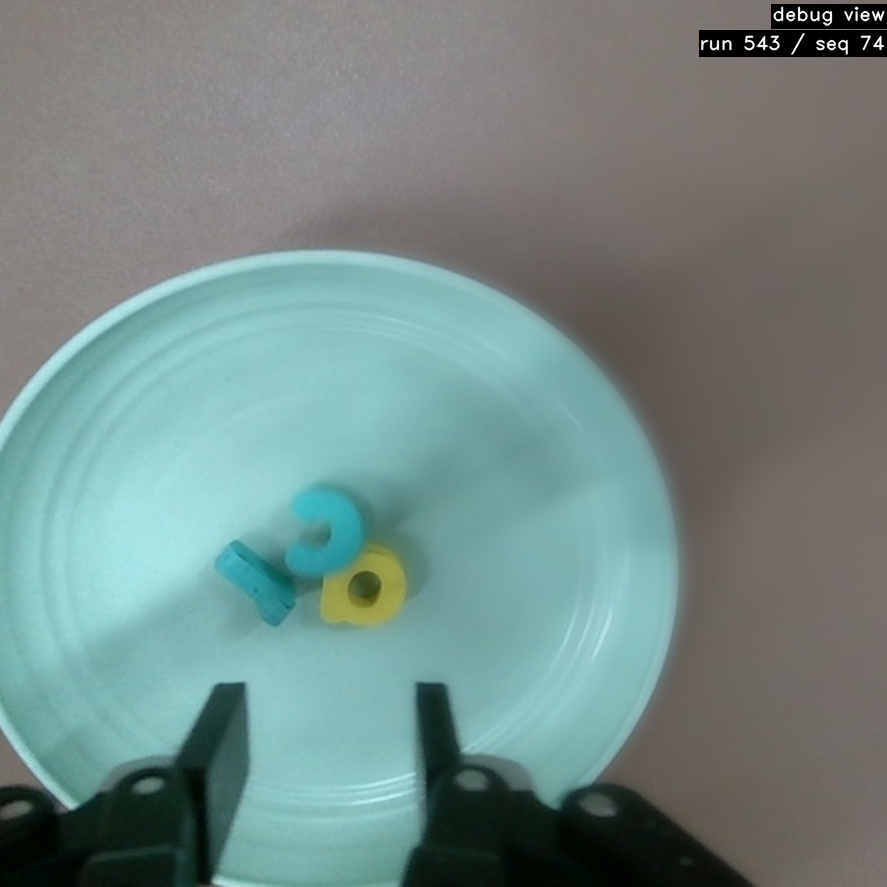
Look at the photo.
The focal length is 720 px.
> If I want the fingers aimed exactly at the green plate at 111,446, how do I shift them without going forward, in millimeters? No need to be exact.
62mm to the left, 61mm up
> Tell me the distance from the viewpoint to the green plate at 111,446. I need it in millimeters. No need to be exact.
Approximately 198mm
